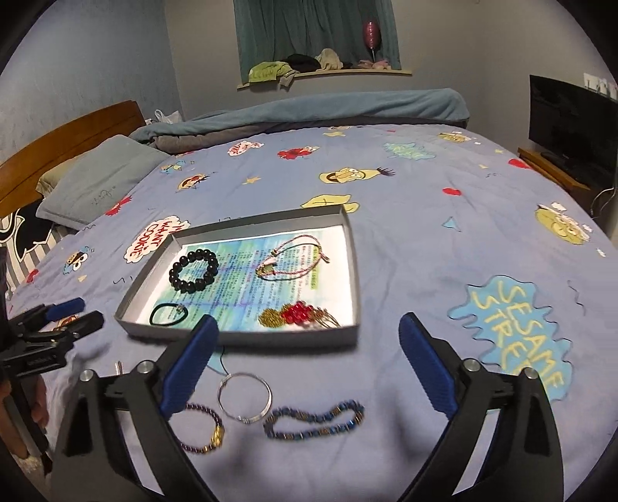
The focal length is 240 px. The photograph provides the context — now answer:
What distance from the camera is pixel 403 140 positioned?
65.8 cm

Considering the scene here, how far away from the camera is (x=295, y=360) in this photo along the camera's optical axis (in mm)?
192

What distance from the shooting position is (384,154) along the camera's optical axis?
56.6cm

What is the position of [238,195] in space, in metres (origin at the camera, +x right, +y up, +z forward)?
(-0.151, 0.128, 0.507)

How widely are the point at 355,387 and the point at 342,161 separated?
1.723 ft

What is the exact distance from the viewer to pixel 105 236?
0.477 meters

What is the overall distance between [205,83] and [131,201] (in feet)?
6.190

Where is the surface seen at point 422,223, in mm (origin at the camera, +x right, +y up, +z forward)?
(168, 43, 311)

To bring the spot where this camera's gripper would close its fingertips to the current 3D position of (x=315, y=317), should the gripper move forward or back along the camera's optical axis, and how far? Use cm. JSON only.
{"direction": "forward", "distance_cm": 9.3}

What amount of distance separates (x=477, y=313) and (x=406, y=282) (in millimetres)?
86

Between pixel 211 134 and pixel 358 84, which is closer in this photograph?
pixel 211 134

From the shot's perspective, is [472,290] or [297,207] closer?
[472,290]

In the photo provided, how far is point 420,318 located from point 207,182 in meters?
0.634

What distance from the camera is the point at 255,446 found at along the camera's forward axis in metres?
0.131

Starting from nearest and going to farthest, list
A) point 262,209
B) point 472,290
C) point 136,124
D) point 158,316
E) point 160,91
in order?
point 472,290
point 158,316
point 262,209
point 136,124
point 160,91

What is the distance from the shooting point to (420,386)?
0.488ft

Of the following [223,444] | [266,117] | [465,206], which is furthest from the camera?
[266,117]

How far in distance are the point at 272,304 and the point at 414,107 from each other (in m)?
1.052

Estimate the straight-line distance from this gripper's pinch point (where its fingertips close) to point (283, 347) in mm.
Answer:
92

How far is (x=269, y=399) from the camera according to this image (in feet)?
0.539

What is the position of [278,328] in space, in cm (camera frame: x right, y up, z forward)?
(-2.6, -7.3, 22.1)

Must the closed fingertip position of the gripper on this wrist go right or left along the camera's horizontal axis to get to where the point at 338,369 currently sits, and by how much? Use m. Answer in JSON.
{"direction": "right", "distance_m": 0.026}

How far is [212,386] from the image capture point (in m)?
0.179

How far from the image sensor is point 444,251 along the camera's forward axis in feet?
0.846

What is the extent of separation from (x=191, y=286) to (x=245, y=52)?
233.2 cm

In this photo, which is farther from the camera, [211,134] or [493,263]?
[211,134]

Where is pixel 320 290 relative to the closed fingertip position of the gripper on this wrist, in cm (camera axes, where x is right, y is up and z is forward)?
(1.4, -0.4, 12.2)
